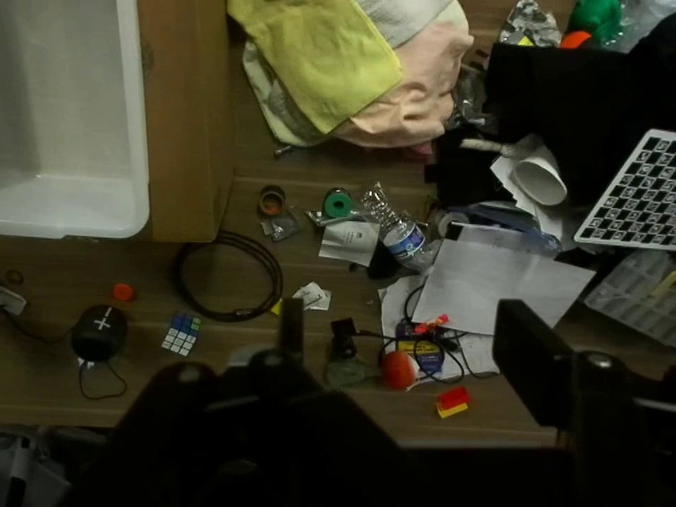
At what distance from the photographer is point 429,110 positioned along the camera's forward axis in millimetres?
791

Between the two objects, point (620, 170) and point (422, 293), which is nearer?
point (620, 170)

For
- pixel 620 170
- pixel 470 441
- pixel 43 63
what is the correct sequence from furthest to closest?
pixel 470 441, pixel 620 170, pixel 43 63

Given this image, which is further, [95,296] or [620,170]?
[95,296]

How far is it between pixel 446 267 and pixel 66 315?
775 mm

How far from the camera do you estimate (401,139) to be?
2.681 ft

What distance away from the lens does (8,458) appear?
161.0cm

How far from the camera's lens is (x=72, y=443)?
193.0 centimetres

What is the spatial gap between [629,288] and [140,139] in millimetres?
860

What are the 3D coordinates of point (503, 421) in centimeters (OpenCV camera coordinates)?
(39.0, 39.9, 125.0)

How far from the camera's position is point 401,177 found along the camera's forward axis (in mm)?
921

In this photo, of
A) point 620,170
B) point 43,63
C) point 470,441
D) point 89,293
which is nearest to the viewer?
point 43,63

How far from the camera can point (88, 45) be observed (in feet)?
1.72

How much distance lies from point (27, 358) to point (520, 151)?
107.7 cm

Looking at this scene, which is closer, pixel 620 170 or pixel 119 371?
pixel 620 170

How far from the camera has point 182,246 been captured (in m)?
0.97

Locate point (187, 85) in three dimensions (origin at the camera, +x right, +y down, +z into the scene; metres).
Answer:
(-0.167, -0.187, 0.567)

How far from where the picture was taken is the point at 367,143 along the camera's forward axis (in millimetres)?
820

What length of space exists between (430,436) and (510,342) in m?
1.20

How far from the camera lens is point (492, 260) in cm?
97.4

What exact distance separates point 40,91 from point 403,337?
798 millimetres

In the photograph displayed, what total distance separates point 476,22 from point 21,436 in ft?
5.91

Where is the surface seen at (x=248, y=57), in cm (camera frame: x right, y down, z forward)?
(-14.0, -30.4, 79.6)
